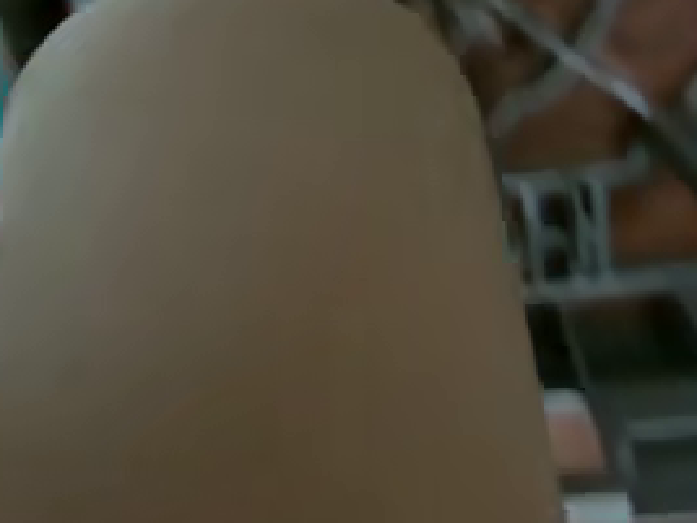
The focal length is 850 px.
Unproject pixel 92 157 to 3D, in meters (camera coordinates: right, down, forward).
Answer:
(-0.025, -0.010, 0.081)

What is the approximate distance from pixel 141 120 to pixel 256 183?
0.56 inches

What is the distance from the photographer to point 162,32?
0.288 feet

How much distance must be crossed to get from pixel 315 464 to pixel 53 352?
25mm

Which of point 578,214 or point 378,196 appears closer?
point 378,196

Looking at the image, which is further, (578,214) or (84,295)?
(578,214)

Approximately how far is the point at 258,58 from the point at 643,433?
0.159 m

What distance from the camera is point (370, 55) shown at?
0.301 feet

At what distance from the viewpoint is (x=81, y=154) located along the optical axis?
81 mm

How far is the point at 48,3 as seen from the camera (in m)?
0.216

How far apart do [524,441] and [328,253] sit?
0.025 metres

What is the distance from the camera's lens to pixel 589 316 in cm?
26.0

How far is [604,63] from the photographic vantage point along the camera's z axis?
24.5 centimetres

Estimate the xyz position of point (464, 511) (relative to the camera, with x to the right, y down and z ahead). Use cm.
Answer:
(0.9, 2.0, 7.0)

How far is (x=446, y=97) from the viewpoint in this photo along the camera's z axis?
98 millimetres

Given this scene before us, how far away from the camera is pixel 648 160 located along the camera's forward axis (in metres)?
0.246

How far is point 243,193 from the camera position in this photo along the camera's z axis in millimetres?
77

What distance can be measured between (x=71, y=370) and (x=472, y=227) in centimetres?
4.3

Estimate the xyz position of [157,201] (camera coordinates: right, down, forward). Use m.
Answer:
(-0.018, -0.006, 0.076)
